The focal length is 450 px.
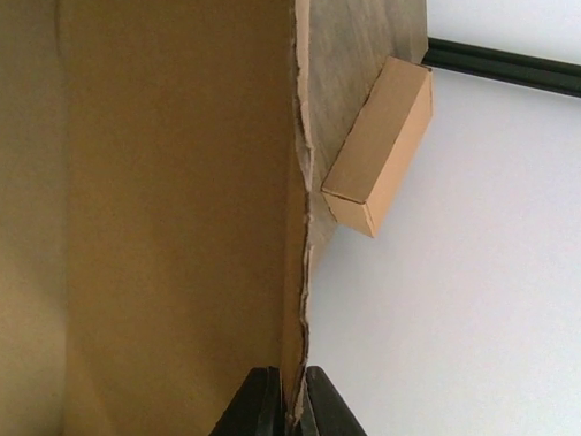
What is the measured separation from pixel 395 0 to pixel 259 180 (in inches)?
18.09

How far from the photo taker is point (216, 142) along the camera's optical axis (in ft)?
0.393

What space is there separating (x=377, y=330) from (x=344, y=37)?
0.348 meters

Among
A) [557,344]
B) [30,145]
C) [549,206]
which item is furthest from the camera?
[549,206]

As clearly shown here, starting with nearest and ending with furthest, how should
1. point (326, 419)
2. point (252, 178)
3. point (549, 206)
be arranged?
point (326, 419)
point (252, 178)
point (549, 206)

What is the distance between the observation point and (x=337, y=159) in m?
0.497

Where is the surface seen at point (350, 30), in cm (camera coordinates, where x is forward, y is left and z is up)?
(42.6, -5.6, 17.6)

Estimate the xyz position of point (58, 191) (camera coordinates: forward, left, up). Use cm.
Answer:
(15.3, 8.0, 0.9)

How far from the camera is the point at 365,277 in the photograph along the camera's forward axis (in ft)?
1.960

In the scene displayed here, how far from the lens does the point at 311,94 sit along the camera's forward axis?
402mm

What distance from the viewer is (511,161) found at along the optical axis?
602 mm

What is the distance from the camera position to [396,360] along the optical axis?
0.549m

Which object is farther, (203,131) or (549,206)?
(549,206)

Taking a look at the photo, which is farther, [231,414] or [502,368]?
[502,368]

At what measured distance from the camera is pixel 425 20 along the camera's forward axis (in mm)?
599

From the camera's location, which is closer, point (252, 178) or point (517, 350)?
point (252, 178)

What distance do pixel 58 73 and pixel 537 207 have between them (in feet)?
1.884

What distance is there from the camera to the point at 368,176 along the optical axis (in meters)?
0.480

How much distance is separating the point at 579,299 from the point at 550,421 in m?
0.141

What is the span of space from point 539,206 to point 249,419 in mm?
598

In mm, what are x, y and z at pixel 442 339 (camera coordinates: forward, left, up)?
(543, -184, -148)

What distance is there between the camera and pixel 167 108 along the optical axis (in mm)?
128

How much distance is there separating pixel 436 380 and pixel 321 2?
426mm
